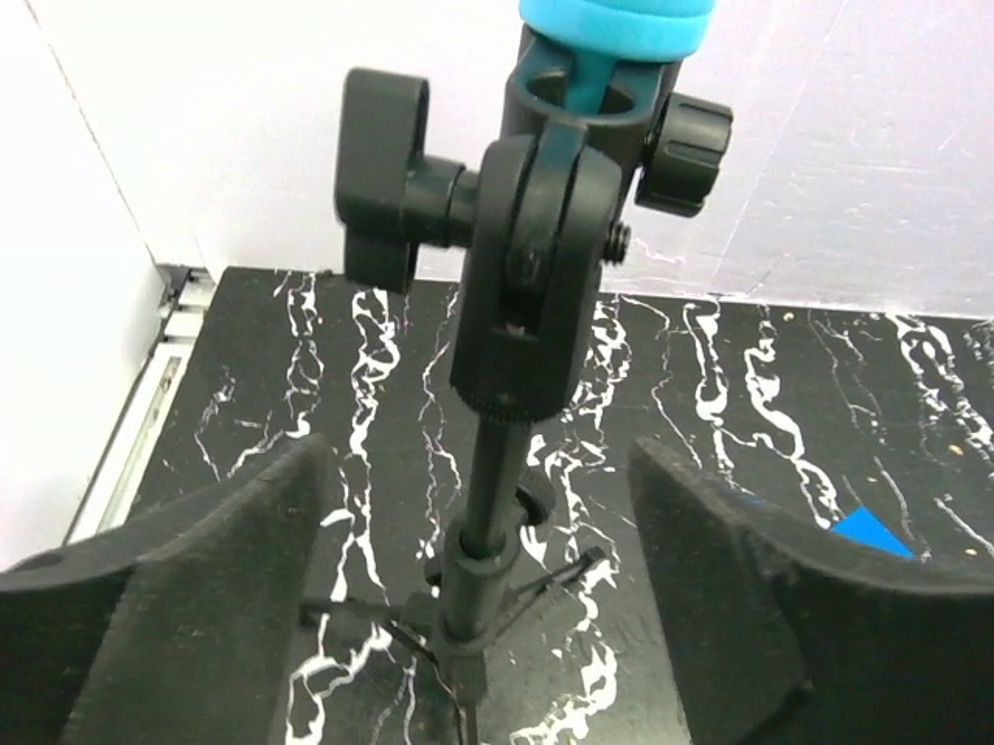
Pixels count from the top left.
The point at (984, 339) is zero centimetres above the table.
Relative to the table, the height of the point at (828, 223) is seven centimetres.
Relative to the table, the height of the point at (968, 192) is ten centimetres.
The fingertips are eighteen centimetres off the table.
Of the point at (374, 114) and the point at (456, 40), the point at (374, 114) is higher.
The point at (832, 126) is fourteen centimetres above the table.
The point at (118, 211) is five centimetres above the table.
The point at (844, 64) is seventeen centimetres above the table.
